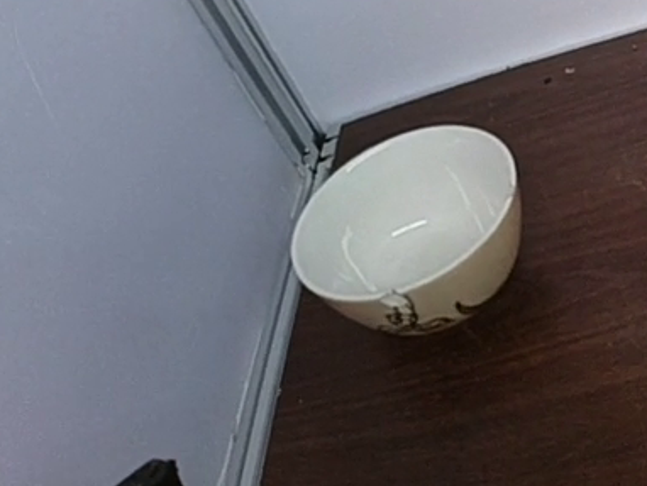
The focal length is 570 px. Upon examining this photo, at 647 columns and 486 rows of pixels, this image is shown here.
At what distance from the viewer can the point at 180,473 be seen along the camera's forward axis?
29.3 centimetres

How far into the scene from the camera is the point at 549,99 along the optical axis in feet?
1.240

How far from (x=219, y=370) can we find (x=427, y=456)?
157mm

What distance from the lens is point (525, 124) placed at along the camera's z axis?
0.372 meters

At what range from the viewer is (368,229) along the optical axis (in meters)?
0.311

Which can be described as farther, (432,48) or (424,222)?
(432,48)

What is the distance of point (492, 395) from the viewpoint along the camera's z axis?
0.248 metres

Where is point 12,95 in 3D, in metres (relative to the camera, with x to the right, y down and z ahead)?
(-0.168, -0.074, 0.268)

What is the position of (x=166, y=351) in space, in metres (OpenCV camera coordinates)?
(-0.092, 0.063, 0.322)

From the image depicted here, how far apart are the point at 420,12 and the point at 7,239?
1.184ft

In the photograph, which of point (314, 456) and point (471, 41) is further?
point (471, 41)

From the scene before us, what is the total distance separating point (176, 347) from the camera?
330mm

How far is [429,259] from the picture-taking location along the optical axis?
310mm

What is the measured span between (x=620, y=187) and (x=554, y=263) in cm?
6.3

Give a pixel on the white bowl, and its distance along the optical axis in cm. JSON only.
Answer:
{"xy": [407, 229], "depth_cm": 31.7}

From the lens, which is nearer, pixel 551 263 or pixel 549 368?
pixel 549 368

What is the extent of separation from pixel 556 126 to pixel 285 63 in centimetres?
26.0

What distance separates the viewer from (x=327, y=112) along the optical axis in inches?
21.09
